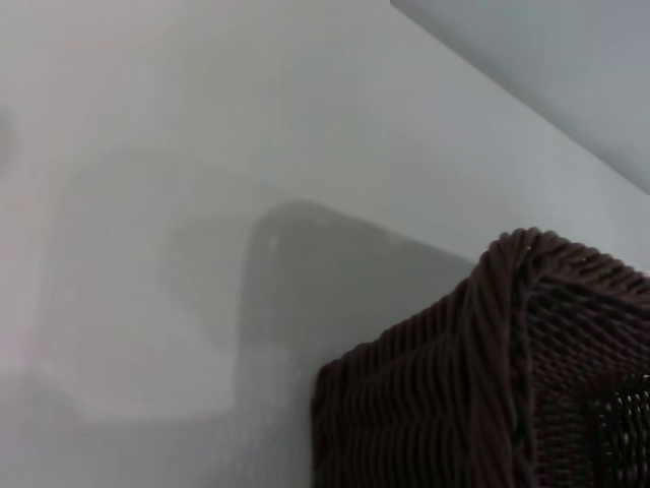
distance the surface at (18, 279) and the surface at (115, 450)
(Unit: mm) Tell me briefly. The Euclidean distance from the surface at (18, 279) to the surface at (115, 450) measures 58 mm.
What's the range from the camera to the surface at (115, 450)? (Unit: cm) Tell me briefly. From where the picture was taken, the surface at (115, 450) is about 18.7 cm away.
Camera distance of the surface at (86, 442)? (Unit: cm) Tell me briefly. The estimated depth of the surface at (86, 442) from the camera is 18.3 cm.
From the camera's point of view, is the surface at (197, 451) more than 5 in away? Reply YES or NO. YES
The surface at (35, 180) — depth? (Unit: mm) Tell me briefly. Looking through the camera, the surface at (35, 180) is about 192 mm away.
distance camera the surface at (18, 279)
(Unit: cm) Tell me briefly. Looking through the camera, the surface at (18, 279) is about 18.2 cm away.
